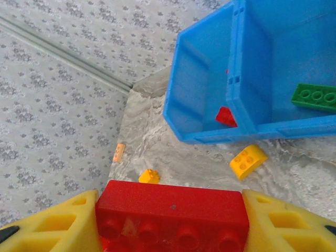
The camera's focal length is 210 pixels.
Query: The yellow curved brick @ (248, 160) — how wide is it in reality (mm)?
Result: 36 millimetres
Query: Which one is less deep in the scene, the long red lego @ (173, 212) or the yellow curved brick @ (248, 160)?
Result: The long red lego
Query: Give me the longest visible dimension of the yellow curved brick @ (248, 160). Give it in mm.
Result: 60 millimetres
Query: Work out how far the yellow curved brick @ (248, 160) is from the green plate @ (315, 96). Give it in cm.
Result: 13.7 centimetres
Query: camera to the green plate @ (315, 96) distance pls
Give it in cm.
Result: 29.8 centimetres
